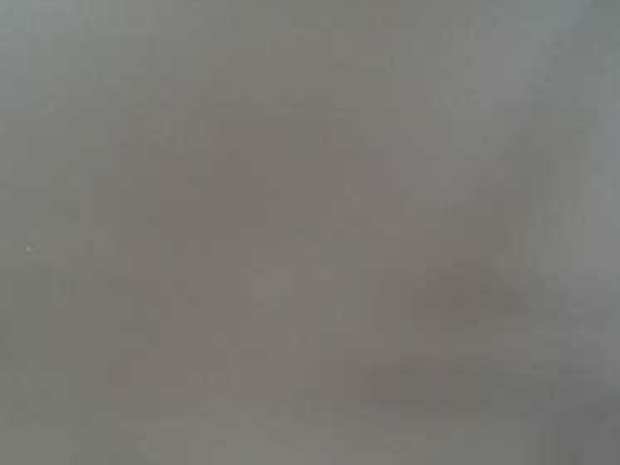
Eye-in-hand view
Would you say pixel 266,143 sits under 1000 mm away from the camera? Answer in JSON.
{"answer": true}

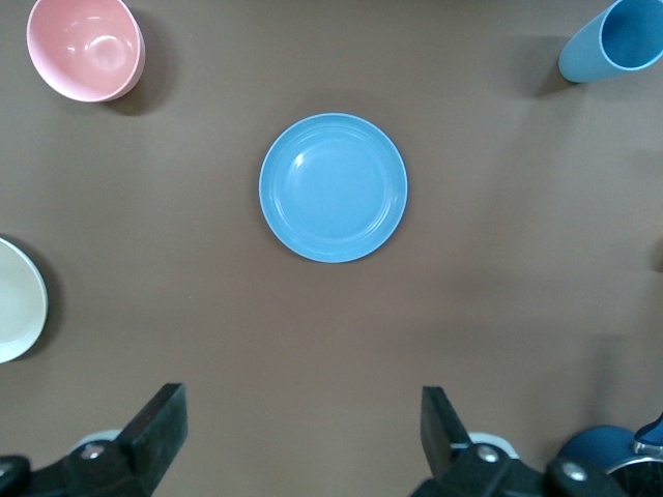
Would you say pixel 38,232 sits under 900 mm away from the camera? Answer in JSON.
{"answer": true}

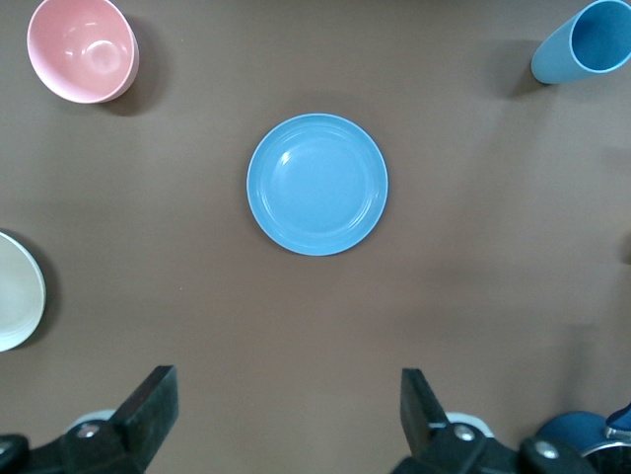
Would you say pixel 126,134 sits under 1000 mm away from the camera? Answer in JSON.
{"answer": true}

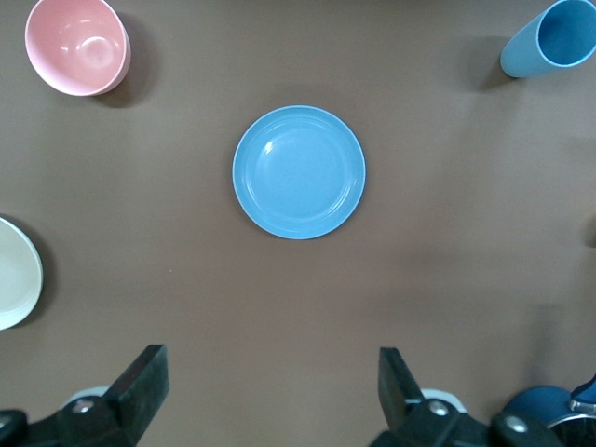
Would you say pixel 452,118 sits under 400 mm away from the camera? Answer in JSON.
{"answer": false}

